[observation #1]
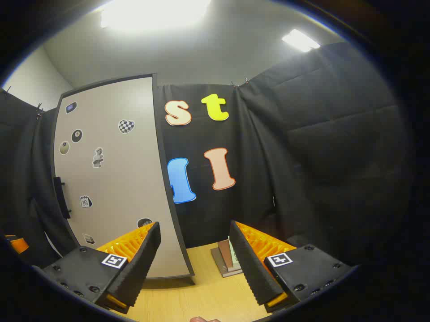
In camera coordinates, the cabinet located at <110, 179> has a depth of 31 cm.
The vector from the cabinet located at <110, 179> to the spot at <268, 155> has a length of 86 cm.
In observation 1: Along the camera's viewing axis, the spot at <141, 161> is 34 cm out.
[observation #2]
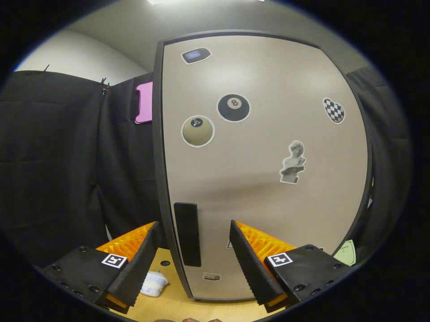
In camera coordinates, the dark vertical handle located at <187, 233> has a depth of 18 cm.
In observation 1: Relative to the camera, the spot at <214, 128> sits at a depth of 103 cm.
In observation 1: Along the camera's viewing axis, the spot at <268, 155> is 90 cm out.
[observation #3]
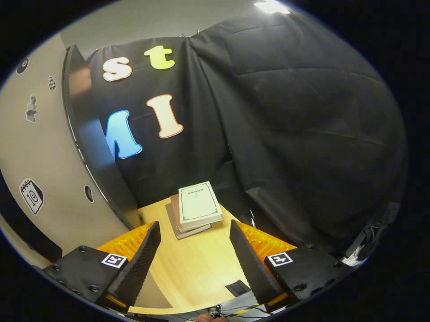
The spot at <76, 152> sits 22 cm from the camera.
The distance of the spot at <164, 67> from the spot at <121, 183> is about 88 cm.
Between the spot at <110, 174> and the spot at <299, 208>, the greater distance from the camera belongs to the spot at <299, 208>.
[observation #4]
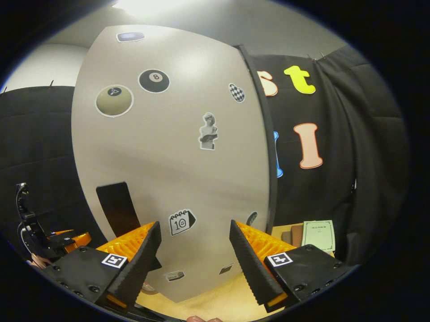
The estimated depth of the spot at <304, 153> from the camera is 76 cm.
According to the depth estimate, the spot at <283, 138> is 78 cm from the camera.
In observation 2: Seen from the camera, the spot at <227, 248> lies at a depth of 20 cm.
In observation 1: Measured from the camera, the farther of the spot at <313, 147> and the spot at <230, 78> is the spot at <230, 78>.
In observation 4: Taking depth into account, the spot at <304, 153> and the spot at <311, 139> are 12 cm apart.
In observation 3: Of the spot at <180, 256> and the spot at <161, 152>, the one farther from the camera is the spot at <161, 152>.
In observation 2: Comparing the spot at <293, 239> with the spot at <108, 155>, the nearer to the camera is the spot at <293, 239>.
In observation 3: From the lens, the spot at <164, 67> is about 75 cm away.
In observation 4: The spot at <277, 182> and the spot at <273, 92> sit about 64 cm from each other.
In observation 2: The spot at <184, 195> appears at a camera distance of 20 cm.
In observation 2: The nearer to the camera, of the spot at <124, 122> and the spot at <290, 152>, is the spot at <290, 152>.
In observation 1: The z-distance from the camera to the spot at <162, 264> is 33 cm.
